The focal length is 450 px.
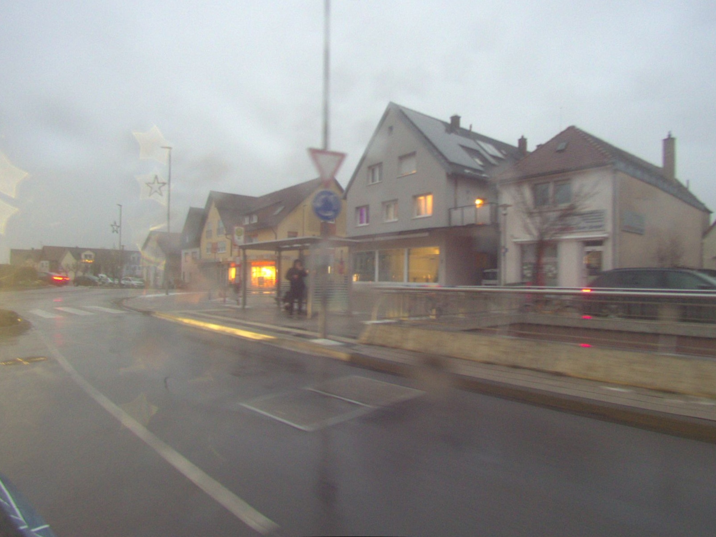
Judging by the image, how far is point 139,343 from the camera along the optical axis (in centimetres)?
920

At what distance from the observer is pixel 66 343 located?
9.36 metres

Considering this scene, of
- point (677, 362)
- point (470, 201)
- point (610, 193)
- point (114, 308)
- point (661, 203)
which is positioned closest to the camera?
point (677, 362)

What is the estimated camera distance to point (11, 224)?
11.9 m

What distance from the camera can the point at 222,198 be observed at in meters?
59.1

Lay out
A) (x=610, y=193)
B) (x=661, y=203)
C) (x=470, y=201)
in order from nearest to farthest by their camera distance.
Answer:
(x=610, y=193), (x=661, y=203), (x=470, y=201)

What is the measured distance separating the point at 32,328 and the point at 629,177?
2369 centimetres

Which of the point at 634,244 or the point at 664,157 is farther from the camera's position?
the point at 664,157

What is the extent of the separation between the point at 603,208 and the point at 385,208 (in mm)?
14072

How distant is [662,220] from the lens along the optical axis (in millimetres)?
23394

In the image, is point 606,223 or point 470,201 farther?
point 470,201

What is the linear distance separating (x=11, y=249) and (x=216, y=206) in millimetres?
46613

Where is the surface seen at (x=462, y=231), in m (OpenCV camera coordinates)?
(5.80, -2.01, 24.71)

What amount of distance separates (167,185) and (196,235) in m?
38.9

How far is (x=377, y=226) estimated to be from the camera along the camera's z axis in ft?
101

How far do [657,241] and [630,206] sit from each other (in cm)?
389

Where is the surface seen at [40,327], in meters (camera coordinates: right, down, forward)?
(-8.74, 1.58, 12.28)

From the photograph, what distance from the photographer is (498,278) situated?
78.7ft

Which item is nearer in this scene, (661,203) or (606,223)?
(606,223)

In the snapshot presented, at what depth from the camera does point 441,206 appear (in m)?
26.1

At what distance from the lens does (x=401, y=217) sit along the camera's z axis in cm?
2889

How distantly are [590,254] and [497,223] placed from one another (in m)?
4.95

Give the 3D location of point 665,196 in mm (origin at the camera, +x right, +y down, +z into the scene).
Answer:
(16393, -3713, 23788)
